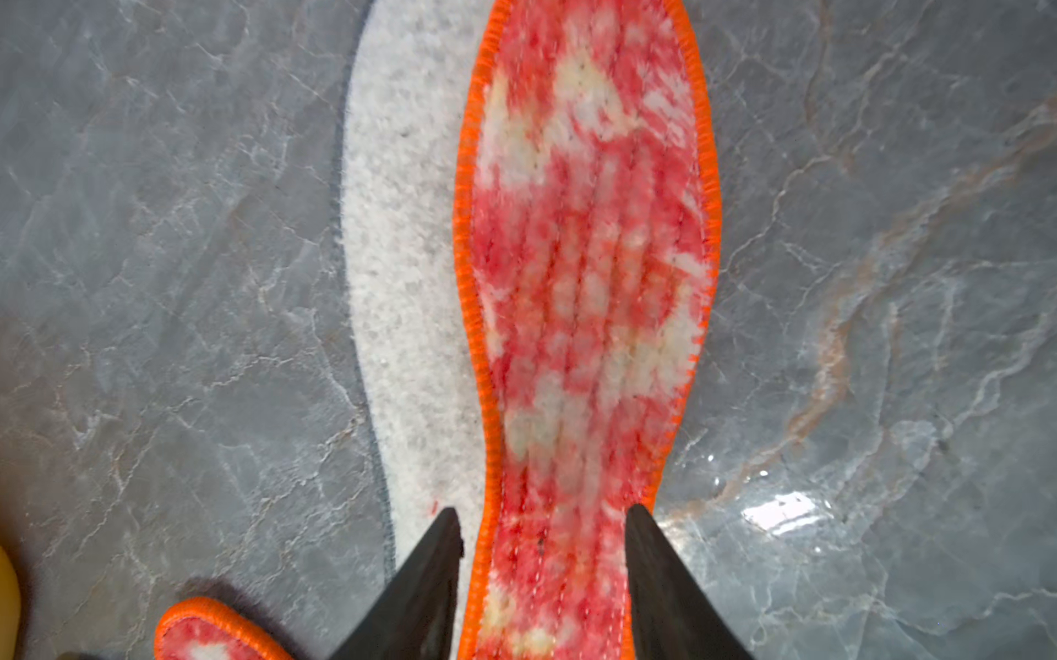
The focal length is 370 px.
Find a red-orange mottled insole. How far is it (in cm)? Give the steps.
Location: (589, 182)
Endpoints: (467, 330), (704, 330)
Size in pixels = 704 - 467 = 237 px
Physical size ≈ 7.1 cm
Depth = focal length × physical size / size in pixels = 370 × 7.1 / 237 = 11.1 cm
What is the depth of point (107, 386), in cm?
17.4
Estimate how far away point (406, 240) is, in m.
0.13
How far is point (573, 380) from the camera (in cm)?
11.5
